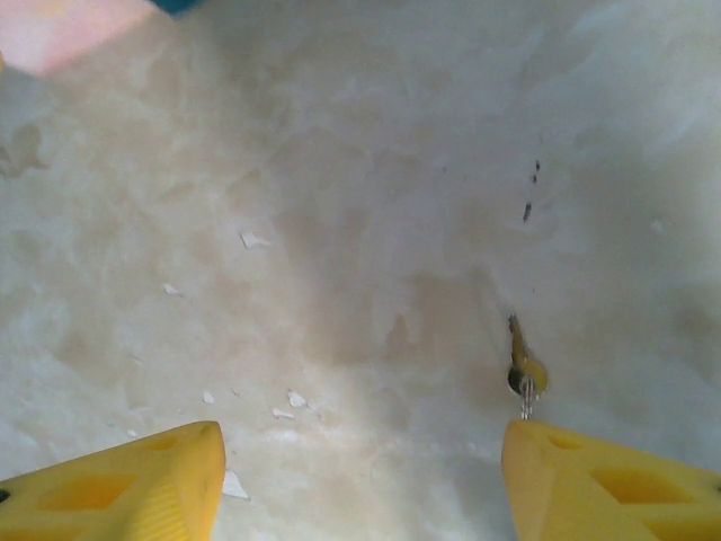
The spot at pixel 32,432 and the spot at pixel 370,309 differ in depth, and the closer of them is the spot at pixel 370,309.
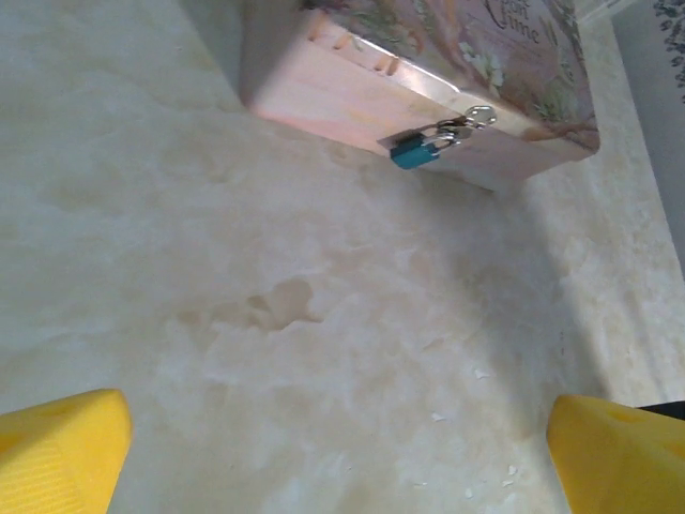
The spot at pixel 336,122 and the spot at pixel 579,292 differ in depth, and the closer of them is the spot at pixel 336,122.
